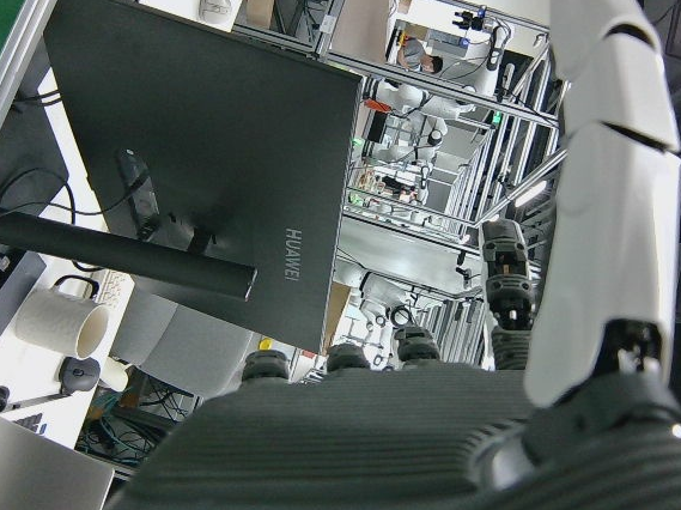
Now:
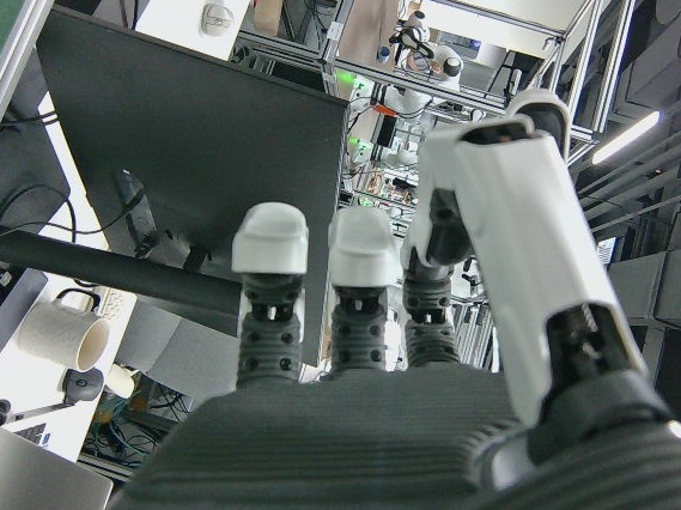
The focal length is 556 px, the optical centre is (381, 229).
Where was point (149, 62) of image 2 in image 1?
[157, 37]
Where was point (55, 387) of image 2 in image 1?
[51, 377]
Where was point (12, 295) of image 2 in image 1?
[11, 279]
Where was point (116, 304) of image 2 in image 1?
[113, 293]
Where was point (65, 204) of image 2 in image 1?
[64, 187]
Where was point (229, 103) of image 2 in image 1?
[238, 79]
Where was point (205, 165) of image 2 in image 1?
[212, 144]
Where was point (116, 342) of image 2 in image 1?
[113, 332]
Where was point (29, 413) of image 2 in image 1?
[26, 403]
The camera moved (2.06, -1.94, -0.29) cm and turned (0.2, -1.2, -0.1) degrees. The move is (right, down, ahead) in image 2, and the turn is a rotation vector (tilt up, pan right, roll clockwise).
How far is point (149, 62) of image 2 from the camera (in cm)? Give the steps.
Same point in image 1: (157, 37)
Lens distortion: small
With the camera's turn undone = (157, 37) rotated by (-0.2, 1.2, 0.1) degrees = (171, 40)
Shift in x = 171 - 149 = 22 px
Pixels from centre = 171 - 381 = -210 px
Depth = (focal length * move right - pixels from centre * move ahead) / shift = (556 * 2.06 - (-210) * (-0.29)) / 22 = (1145.36 - 60.9) / 22 = 1084.46 / 22 = 49.3 cm
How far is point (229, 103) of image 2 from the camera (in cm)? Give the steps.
Same point in image 1: (238, 79)
Lens distortion: small
With the camera's turn undone = (238, 79) rotated by (-0.2, 1.2, 0.1) degrees = (251, 82)
Shift in x = 251 - 229 = 22 px
Pixels from centre = 251 - 381 = -130 px
Depth = (focal length * move right - pixels from centre * move ahead) / shift = (556 * 2.06 - (-130) * (-0.29)) / 22 = (1145.36 - 37.7) / 22 = 1107.66 / 22 = 50.3 cm
